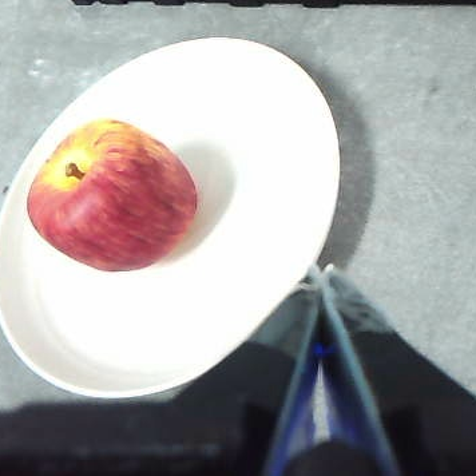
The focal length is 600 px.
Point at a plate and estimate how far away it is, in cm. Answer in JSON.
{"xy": [241, 114], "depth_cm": 34.2}
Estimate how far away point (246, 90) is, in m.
0.341
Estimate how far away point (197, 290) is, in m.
0.301
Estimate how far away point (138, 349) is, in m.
0.295
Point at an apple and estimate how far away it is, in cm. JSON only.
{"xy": [114, 198], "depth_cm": 27.1}
